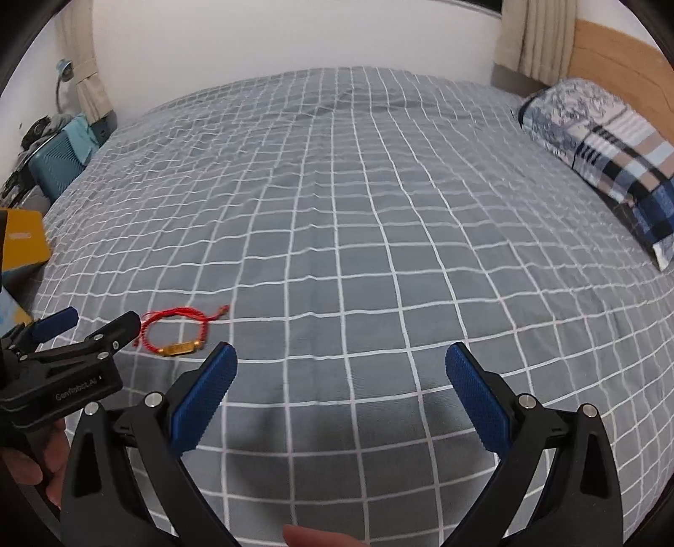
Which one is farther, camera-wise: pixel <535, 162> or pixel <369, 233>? Pixel <535, 162>, I'd say.
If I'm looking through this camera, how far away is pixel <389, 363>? Somewhere near 182 millimeters.
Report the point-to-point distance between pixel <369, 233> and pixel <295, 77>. Straight line: 789 millimeters.
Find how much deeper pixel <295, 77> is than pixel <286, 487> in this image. Just about 569 millimeters.
